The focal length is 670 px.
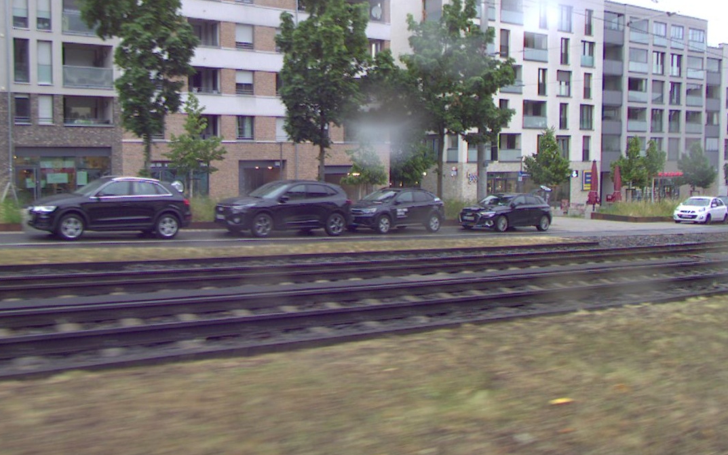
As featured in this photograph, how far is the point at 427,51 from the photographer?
89.8 feet

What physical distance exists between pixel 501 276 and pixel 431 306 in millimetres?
3386

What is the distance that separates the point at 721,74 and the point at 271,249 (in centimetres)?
8511

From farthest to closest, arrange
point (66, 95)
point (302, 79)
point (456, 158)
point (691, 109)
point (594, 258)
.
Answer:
1. point (691, 109)
2. point (456, 158)
3. point (66, 95)
4. point (302, 79)
5. point (594, 258)

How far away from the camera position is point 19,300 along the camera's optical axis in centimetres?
688

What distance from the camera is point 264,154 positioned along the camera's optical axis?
146ft

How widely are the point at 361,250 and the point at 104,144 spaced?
28.0m

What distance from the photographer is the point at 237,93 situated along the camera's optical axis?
4261 cm

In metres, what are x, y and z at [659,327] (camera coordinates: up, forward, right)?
(-0.86, 6.69, 2.65)

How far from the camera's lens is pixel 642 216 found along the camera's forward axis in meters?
40.8

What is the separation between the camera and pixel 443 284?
9.90 metres

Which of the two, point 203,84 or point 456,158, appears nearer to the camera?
point 203,84

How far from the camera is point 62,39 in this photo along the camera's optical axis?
3678cm

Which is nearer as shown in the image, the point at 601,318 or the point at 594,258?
the point at 601,318

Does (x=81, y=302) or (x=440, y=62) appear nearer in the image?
(x=81, y=302)

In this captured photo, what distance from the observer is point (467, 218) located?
26709 millimetres

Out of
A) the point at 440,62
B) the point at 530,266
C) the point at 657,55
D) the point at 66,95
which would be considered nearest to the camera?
the point at 530,266

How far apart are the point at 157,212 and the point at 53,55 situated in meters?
22.7

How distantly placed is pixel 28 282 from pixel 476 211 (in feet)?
64.5

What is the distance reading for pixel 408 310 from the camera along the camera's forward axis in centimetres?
722

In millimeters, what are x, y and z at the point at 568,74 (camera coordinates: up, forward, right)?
(13867, 65647, 18722)

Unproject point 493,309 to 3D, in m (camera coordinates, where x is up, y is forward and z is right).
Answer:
(-0.84, 7.59, 1.36)

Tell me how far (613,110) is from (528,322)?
7028 centimetres
